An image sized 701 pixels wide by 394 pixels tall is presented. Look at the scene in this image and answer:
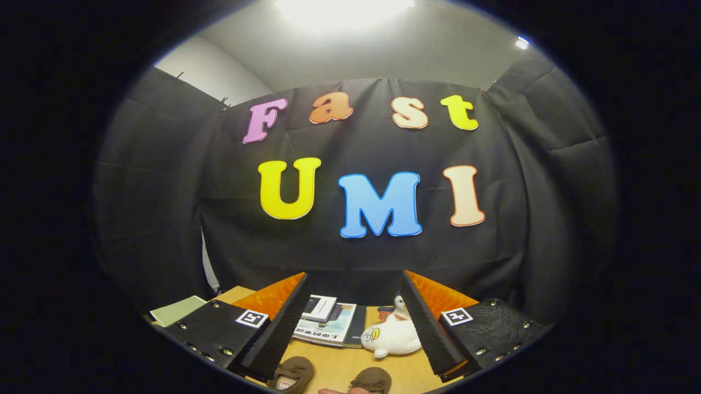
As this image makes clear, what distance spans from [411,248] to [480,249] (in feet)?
1.150

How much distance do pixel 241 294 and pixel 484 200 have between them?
50.88 inches

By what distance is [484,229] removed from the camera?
681 millimetres

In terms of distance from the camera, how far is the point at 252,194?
32.51 inches

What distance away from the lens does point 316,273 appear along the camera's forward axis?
733mm

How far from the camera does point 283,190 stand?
81.2cm

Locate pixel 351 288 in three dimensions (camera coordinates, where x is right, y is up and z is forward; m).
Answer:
(-0.024, -0.425, 0.706)

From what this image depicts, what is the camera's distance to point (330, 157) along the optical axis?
81.0cm

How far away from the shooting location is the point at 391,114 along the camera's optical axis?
2.659 ft

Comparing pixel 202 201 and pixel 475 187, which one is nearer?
pixel 475 187

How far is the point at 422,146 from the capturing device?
770 mm

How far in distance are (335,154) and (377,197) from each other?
30.8 centimetres

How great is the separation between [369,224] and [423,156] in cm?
42.9

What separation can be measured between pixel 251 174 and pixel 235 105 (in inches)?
33.10

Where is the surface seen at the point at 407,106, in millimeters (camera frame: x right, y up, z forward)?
(273, 608, 812)

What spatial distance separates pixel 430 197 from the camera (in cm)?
73.3

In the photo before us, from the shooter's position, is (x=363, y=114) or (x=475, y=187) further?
(x=363, y=114)

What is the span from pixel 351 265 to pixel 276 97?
49.56 inches

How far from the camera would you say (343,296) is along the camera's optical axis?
27.68 inches

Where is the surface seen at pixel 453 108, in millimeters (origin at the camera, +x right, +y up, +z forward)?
(553, 633, 780)

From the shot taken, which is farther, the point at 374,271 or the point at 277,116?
the point at 277,116
